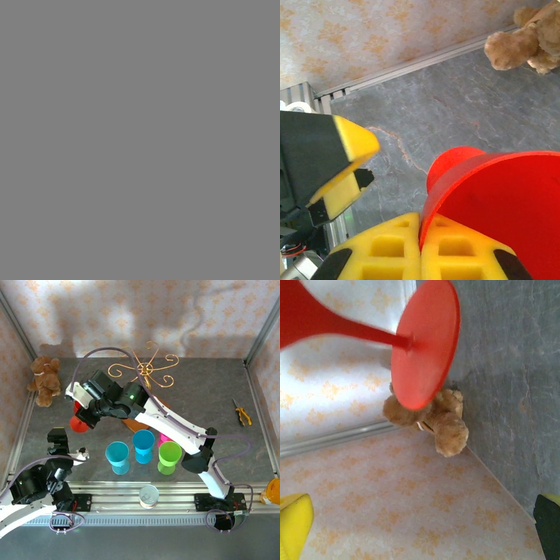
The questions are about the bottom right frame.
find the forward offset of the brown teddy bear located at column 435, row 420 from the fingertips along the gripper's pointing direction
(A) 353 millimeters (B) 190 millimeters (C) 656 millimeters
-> (A) 353 millimeters
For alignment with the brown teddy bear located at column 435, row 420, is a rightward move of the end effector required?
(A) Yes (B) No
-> (A) Yes
